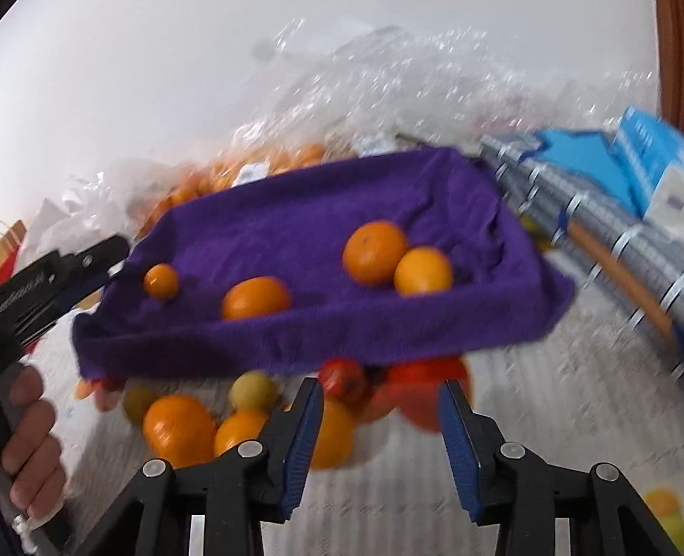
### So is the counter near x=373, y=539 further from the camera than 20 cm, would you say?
no

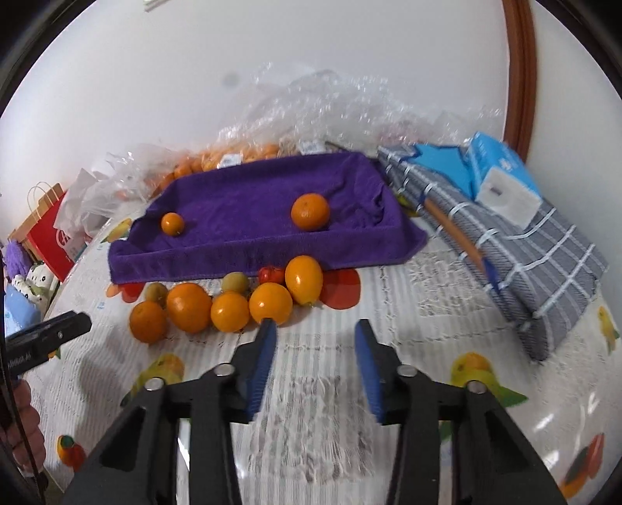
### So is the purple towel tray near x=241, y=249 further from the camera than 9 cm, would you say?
yes

